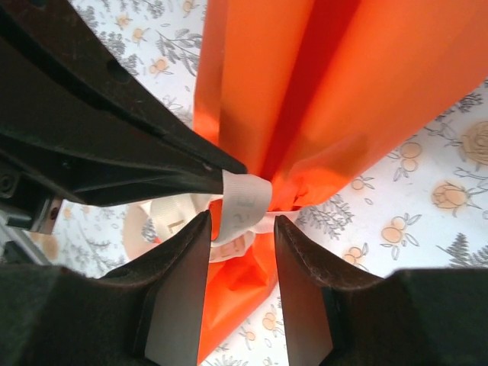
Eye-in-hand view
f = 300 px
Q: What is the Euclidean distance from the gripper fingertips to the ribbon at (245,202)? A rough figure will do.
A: About 11 millimeters.
